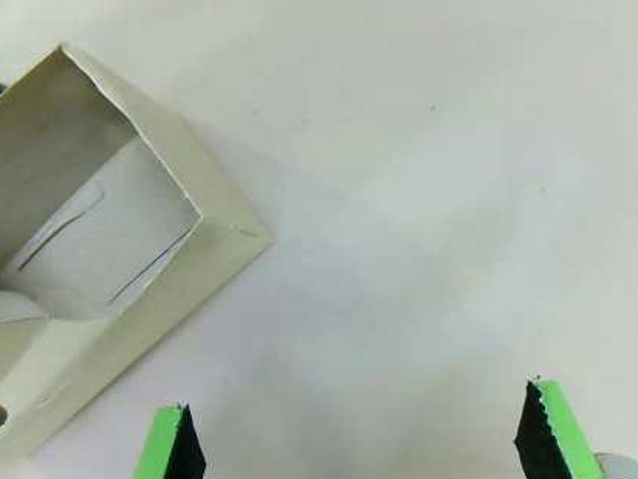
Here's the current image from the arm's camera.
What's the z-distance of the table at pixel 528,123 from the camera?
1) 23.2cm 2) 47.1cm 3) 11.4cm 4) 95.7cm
1) 23.2cm
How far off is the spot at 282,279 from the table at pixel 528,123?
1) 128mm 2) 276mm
1) 128mm
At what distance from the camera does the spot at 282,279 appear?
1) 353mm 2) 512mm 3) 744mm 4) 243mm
4) 243mm
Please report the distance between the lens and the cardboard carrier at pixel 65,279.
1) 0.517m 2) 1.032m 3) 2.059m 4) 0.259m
4) 0.259m
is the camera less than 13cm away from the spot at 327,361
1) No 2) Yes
1) No
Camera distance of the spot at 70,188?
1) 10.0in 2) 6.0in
1) 10.0in
